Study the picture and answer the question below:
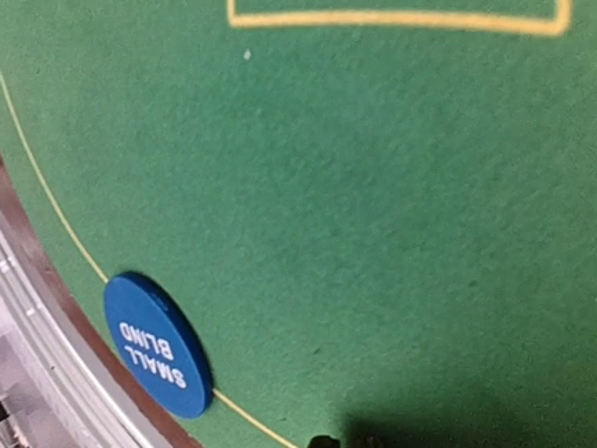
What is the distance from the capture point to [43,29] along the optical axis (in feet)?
0.42

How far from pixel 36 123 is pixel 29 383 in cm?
26.3

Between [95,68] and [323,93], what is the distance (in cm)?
7.3

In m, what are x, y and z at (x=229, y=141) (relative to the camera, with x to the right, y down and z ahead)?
(-0.013, -0.016, 0.089)

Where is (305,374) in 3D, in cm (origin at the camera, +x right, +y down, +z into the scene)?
(0.1, 3.3, 9.9)

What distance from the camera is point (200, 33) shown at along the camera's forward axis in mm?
85

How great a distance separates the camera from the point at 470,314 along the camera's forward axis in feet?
0.23

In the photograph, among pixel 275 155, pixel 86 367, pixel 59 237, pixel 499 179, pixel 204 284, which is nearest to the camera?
pixel 499 179

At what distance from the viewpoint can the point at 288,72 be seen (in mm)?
75

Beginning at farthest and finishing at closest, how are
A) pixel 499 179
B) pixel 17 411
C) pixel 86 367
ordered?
pixel 17 411 > pixel 86 367 > pixel 499 179

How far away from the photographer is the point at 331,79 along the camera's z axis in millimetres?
71

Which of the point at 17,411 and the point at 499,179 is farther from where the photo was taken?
the point at 17,411

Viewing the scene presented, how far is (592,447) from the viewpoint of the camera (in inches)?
2.44

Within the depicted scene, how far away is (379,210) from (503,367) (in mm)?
33

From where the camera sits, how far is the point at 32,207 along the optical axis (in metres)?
0.18

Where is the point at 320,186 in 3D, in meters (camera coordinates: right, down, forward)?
(0.004, -0.006, 0.079)

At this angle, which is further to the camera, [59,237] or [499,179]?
[59,237]

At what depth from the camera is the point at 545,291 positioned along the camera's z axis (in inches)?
2.37

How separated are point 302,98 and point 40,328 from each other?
0.23 m

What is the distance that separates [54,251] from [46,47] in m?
0.08

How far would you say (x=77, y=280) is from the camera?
16.6 cm

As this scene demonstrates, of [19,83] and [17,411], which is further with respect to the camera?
[17,411]
